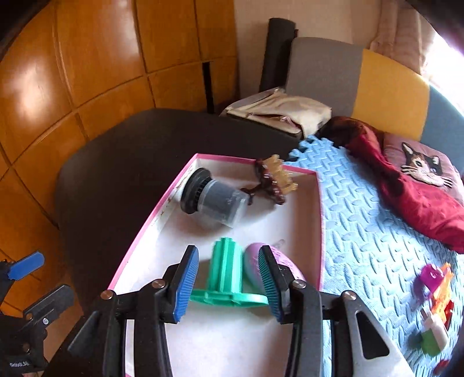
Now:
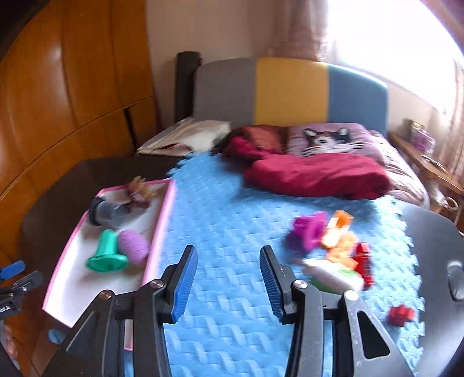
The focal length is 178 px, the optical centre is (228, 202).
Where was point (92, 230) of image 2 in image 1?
[177, 217]
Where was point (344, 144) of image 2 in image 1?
[436, 175]
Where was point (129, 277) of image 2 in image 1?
[257, 320]
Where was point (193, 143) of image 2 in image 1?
[301, 121]
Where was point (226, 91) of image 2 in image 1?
[327, 72]
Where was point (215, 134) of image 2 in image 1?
[320, 117]
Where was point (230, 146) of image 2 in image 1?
[358, 144]
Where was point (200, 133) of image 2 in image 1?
[306, 111]
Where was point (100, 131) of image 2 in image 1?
[172, 81]
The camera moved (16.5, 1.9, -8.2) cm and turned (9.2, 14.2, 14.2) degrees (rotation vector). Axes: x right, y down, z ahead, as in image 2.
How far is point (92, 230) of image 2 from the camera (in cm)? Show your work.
In image 1: (177, 217)
Lens distortion: too large to triangulate
Depth by eye ≈ 28.0 cm
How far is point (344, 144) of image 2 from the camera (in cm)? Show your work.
In image 1: (436, 175)
Lens distortion: too large to triangulate
Depth by eye ≈ 55.3 cm
